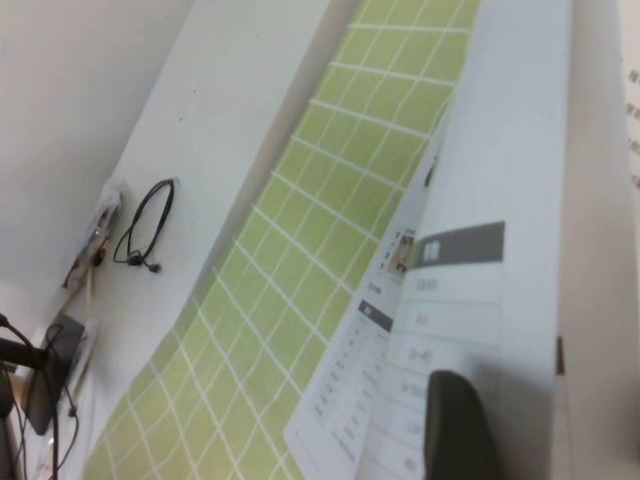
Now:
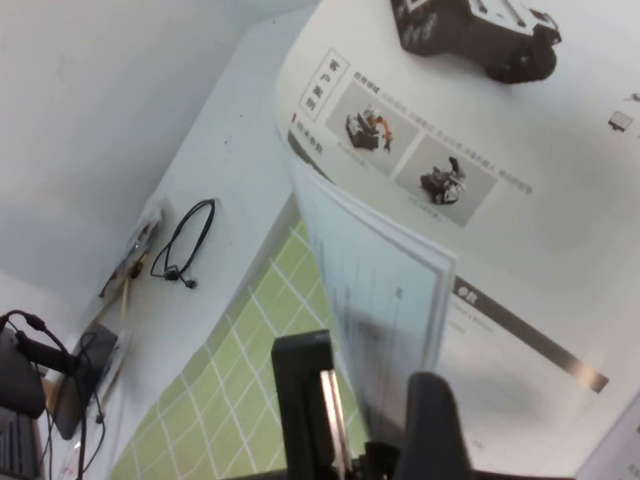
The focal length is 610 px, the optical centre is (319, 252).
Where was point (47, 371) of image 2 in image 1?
[17, 367]
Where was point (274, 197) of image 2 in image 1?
[233, 172]
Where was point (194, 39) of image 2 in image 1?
[140, 13]
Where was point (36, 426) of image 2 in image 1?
[9, 424]
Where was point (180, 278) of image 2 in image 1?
[144, 263]
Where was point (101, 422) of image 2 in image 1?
[74, 415]
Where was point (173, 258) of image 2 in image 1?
[136, 242]
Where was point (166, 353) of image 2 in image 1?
[134, 341]
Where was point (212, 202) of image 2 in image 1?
[171, 182]
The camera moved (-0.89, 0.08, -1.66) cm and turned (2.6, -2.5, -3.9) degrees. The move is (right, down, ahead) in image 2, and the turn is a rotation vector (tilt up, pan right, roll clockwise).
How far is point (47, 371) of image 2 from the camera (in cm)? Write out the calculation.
In image 1: (17, 367)
Lens distortion: small
Corrected for the turn = (17, 367) rotated by (-2.6, 2.5, 3.9) degrees = (39, 373)
Disparity in x = 39 - 47 = -8 px, too small to triangulate
Depth ≈ 104.9 cm
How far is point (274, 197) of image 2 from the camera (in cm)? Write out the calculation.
In image 1: (233, 172)
Lens distortion: small
Corrected for the turn = (233, 172) rotated by (-2.6, 2.5, 3.9) degrees = (265, 196)
Disparity in x = 265 - 274 = -9 px, too small to triangulate
Depth ≈ 71.3 cm
